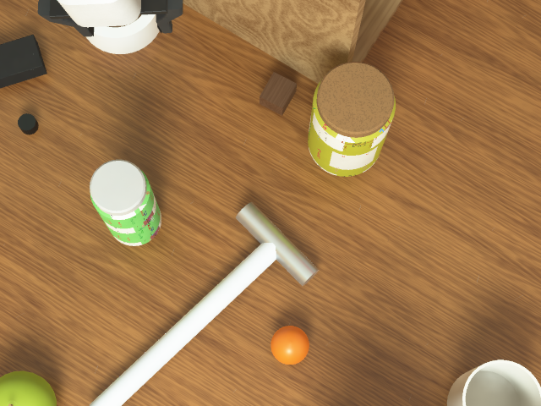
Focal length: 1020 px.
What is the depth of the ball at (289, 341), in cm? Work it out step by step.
Real size ≈ 4.1 cm
Edges: (289, 326), (289, 364)
Size in pixels = 364 - 326 = 38 px
Depth = focal length × real size / size in pixels = 1020 × 4.1 / 38 = 110.1 cm
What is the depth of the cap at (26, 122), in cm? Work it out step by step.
Real size ≈ 2.6 cm
Edges: (22, 115), (34, 133)
Size in pixels = √((34 - 22)² + (133 - 115)²) = 22 px
Depth = focal length × real size / size in pixels = 1020 × 2.6 / 22 = 120.5 cm
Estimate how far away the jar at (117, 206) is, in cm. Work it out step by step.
Real size ≈ 5.8 cm
Edges: (100, 215), (151, 190)
Size in pixels = √((151 - 100)² + (215 - 190)²) = 57 px
Depth = focal length × real size / size in pixels = 1020 × 5.8 / 57 = 103.8 cm
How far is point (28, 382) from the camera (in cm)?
107.7
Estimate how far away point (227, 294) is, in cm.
114.1
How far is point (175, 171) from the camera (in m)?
1.202
